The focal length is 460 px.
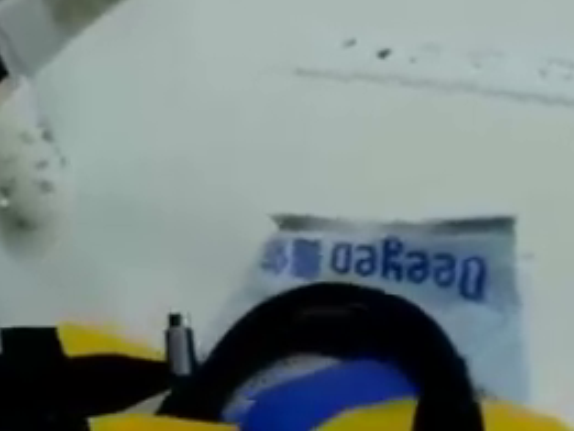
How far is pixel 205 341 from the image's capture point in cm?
18.8

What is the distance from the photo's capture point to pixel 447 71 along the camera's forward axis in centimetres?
25.5

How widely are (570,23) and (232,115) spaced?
239 millimetres

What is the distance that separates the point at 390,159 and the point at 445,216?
4.7cm

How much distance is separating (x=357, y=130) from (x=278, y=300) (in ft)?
0.383

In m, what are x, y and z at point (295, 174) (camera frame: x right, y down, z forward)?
(0.004, -0.020, 0.235)

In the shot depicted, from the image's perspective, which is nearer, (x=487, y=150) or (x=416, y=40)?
(x=487, y=150)

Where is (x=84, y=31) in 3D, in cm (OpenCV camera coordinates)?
(-31.0, -24.7, 59.2)

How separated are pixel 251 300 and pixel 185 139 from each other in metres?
0.144

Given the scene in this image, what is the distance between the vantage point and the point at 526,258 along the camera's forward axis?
15.9 cm

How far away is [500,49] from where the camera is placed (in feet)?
0.836

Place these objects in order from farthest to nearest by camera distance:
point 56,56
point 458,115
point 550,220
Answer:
point 56,56
point 458,115
point 550,220

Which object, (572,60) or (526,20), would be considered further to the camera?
(526,20)

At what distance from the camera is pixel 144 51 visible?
0.436 meters

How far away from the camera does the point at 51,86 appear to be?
1.580 feet

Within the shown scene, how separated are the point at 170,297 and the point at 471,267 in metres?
0.134

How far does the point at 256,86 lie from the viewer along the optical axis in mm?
309

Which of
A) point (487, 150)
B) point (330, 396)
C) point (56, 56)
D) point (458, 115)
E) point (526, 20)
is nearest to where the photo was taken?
point (330, 396)

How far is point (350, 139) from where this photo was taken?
0.785 ft

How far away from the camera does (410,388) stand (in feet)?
0.433

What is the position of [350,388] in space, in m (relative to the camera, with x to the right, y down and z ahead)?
(0.018, 0.055, 0.140)

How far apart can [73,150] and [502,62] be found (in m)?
0.319

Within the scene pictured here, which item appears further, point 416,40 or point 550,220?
point 416,40
